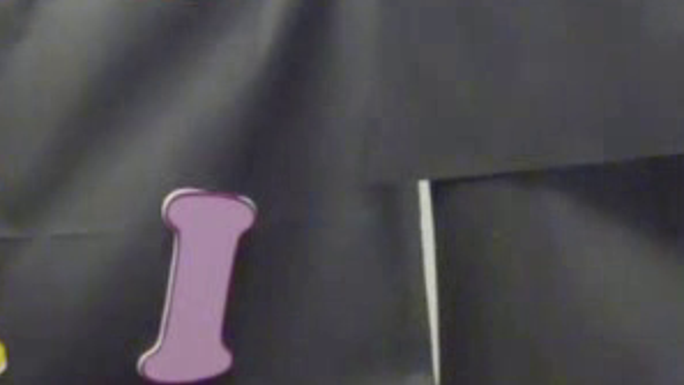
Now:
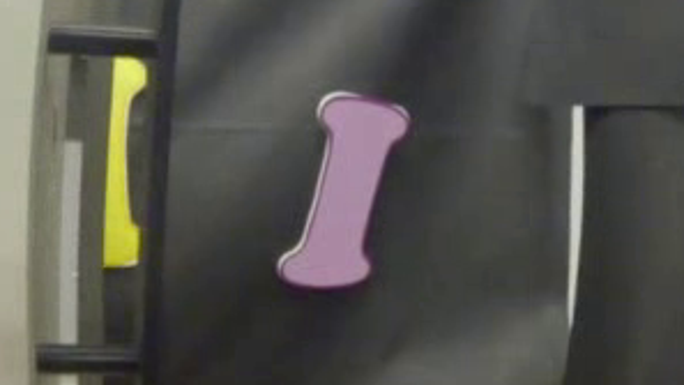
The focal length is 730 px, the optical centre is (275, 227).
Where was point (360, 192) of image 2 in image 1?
[213, 285]
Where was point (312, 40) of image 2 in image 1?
[153, 136]
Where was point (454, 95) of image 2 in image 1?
[301, 180]
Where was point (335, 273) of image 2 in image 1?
[196, 367]
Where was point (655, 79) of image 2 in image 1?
[490, 147]
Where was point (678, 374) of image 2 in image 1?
out of view
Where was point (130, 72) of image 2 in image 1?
out of view
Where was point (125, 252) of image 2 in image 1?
out of view
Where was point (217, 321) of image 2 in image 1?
out of view
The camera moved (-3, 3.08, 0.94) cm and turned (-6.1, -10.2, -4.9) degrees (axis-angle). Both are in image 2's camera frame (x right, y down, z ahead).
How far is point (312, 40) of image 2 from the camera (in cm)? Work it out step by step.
Same point in image 1: (153, 136)
Lens distortion: too large to triangulate
Depth: about 92.0 cm
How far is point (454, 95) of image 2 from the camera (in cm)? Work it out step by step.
Same point in image 1: (301, 180)
Lens distortion: too large to triangulate
Depth: about 97.6 cm
